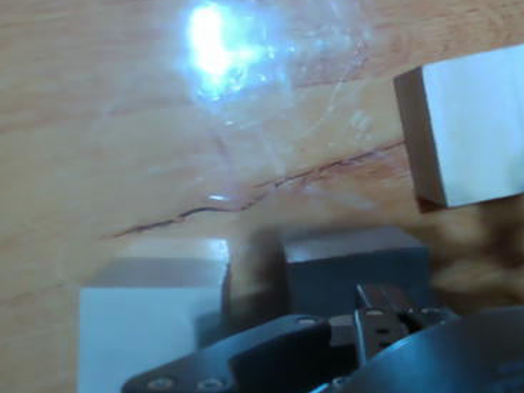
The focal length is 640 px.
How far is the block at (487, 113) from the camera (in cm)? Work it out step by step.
True size ≈ 6.0 cm
Opposite edges: (476, 55), (505, 196)
Size in pixels = √((505 - 476)² + (196 - 55)²) = 144 px
Depth = focal length · true size / size in pixels = 640 · 6.0 / 144 = 26.7 cm
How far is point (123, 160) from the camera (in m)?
0.321
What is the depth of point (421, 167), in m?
0.300
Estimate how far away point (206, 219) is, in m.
0.323
